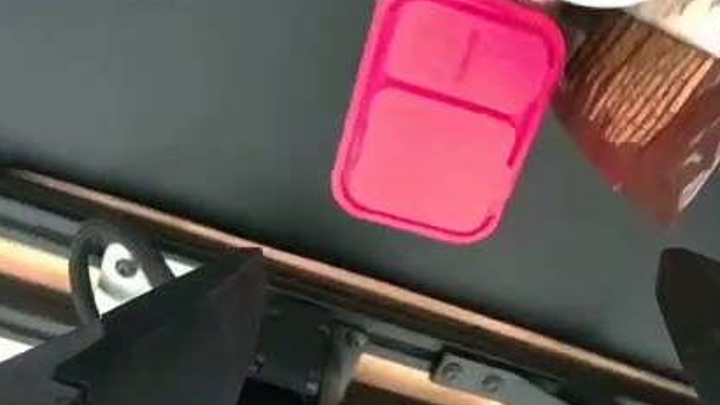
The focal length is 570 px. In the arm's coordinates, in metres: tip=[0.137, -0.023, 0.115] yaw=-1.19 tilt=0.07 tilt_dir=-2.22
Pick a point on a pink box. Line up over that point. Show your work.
Pink box: pixel (463, 60)
Going straight down, the gripper lands at: (439, 184)
Offset right in the image: about 0.006 m
Offset up in the image: about 0.033 m
Image right, in the arm's axes = (cos(yaw), sin(yaw)) = (cos(-1.19), sin(-1.19)) = (0.372, -0.928)
Image up, in the arm's axes = (-sin(yaw), cos(yaw)) = (0.928, 0.372)
Move = offset right * image right + offset up * image up = 0.006 * (0.372, -0.928) + 0.033 * (0.928, 0.372) = (0.033, 0.007) m
New position = tip + move = (0.137, -0.023) + (0.033, 0.007) = (0.170, -0.016) m
Distance to move = sqrt(0.033^2 + 0.007^2) = 0.034 m
Lined up before moving (within 0.02 m)? 0.034 >= 0.02, so no
